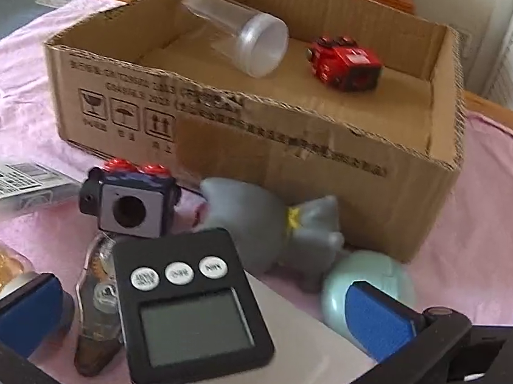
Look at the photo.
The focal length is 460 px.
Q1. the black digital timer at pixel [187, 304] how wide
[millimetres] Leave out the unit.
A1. 52

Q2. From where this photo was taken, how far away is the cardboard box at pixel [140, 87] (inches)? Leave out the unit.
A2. 9.9

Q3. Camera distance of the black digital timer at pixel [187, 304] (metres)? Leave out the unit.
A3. 0.169

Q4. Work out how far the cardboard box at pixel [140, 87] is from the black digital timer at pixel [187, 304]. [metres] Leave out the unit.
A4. 0.133

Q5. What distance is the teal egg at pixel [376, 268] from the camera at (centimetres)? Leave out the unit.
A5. 22.2

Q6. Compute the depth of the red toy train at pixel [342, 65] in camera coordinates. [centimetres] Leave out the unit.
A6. 35.4

